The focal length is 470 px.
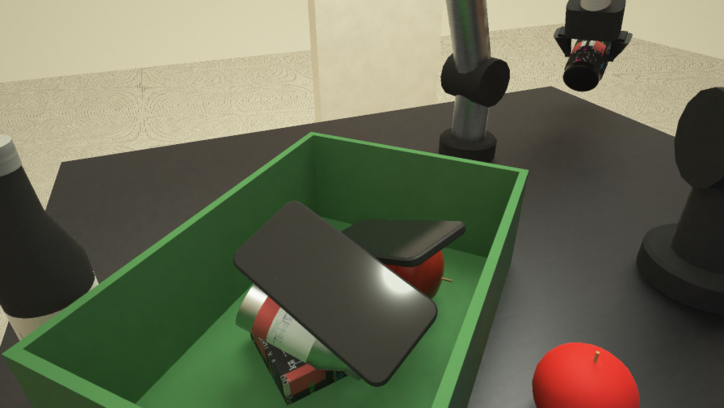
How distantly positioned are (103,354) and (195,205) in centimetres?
33.9

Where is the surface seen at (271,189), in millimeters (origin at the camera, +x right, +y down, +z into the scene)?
(-99, -16, 515)

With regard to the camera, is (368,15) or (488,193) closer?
(488,193)

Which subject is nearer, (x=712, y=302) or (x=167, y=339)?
(x=167, y=339)

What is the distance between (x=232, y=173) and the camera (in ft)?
2.466

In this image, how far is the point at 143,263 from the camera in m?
0.370

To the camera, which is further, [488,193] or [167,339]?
[488,193]

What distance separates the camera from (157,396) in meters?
0.400

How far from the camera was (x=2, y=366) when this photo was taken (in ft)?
1.418

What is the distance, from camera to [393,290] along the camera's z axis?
0.363 meters

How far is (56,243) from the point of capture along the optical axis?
32.3cm

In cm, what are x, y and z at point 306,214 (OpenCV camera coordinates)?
(-4.7, 0.9, 40.2)

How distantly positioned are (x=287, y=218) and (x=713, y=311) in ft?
1.411

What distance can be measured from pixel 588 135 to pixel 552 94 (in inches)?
9.17

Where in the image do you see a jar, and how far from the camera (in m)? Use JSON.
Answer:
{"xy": [587, 65], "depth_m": 0.867}

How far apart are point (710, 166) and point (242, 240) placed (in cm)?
44.9

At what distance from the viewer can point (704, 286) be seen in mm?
466

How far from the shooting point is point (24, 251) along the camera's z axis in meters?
0.309

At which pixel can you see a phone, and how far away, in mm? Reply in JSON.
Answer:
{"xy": [337, 291], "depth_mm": 365}
